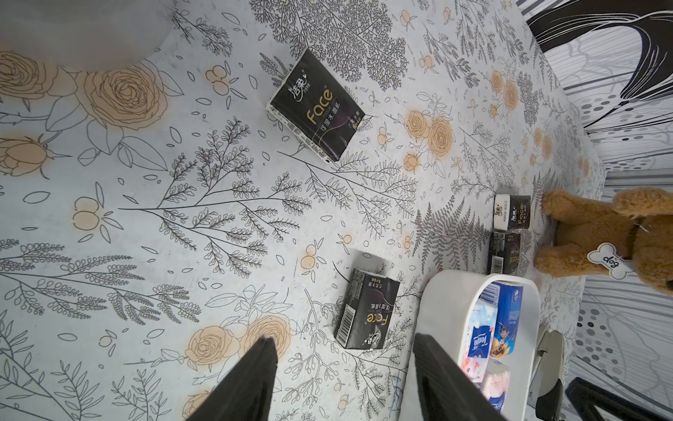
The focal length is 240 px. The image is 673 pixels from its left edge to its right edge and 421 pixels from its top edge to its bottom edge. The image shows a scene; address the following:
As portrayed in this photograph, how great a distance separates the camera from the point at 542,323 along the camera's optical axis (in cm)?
47.6

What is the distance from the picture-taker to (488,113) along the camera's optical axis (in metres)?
0.326

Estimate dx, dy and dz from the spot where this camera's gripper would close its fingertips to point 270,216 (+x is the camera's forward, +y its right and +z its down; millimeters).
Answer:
(90, -55, -47)

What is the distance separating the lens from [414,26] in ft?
0.808

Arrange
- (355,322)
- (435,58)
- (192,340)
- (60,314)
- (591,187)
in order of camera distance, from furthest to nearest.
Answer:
(591,187), (435,58), (355,322), (192,340), (60,314)

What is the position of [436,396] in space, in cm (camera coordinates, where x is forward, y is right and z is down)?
(7.3, 3.0, 5.3)

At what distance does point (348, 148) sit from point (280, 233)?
93 millimetres

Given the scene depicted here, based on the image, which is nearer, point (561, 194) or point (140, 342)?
point (140, 342)

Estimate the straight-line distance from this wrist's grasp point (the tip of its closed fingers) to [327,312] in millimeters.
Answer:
127

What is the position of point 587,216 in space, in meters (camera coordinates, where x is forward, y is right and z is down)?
(0.398, 0.417, 0.007)

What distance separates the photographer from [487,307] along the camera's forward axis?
0.807 feet

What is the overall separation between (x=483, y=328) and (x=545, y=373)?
325mm

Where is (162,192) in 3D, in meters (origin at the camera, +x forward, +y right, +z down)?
(0.150, -0.112, -0.011)

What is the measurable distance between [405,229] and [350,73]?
15.7cm

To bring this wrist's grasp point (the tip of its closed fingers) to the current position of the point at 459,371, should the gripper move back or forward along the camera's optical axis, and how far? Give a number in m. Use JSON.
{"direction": "back", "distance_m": 0.023}

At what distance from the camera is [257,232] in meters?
0.181

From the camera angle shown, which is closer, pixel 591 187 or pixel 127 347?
pixel 127 347

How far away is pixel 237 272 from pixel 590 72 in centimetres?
62.9

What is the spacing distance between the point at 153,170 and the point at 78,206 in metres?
0.039

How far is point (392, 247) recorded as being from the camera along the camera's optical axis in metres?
0.252

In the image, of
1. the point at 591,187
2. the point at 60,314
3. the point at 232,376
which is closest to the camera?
the point at 232,376

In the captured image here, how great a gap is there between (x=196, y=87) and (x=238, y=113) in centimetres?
2.8

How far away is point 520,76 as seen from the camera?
36.3 cm

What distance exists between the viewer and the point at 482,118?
1.047ft

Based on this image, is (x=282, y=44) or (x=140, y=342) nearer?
(x=140, y=342)

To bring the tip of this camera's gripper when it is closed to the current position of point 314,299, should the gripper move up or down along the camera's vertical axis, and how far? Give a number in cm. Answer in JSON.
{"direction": "down", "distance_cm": 2.2}

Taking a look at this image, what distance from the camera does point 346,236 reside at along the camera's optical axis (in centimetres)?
22.2
